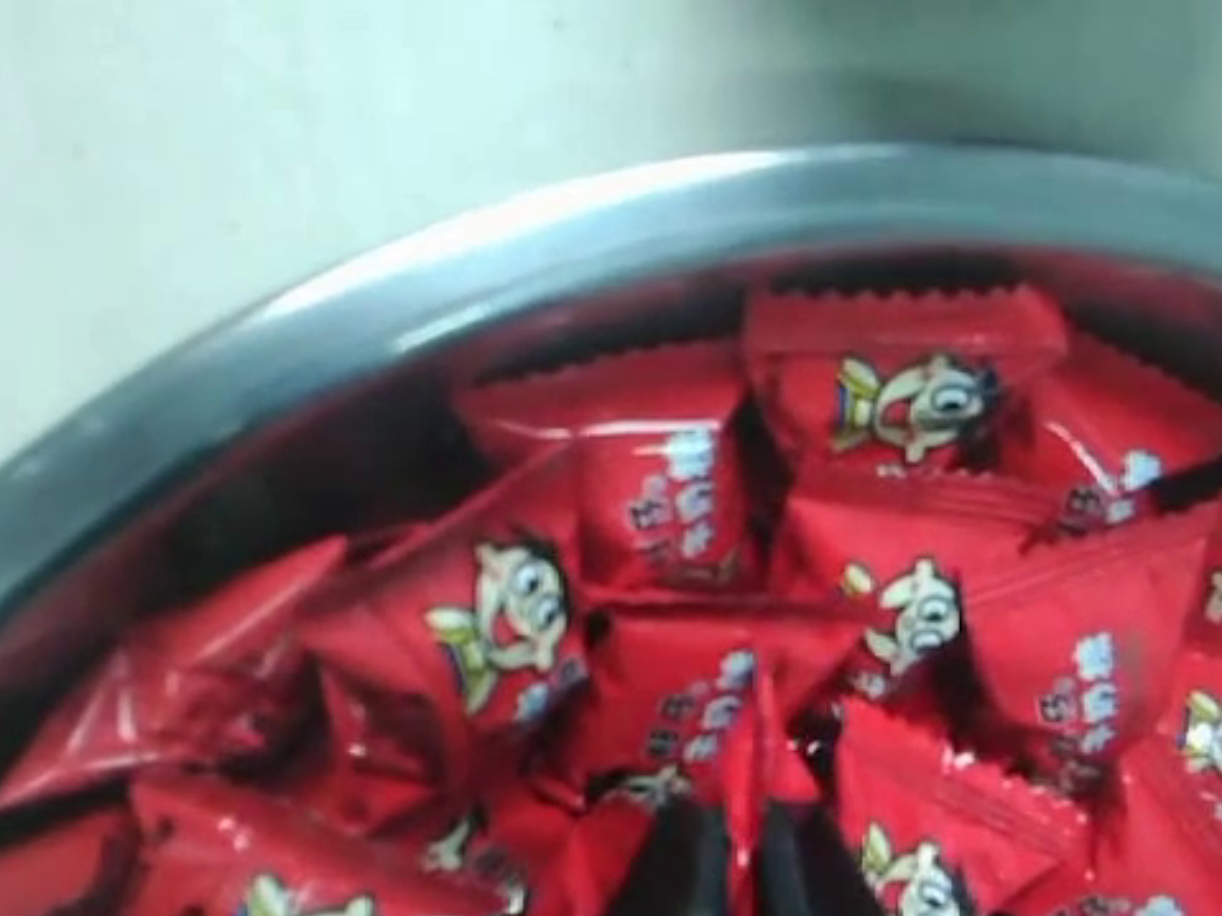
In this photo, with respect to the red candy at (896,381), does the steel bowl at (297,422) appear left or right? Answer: Left
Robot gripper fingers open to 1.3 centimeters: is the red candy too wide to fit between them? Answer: Yes
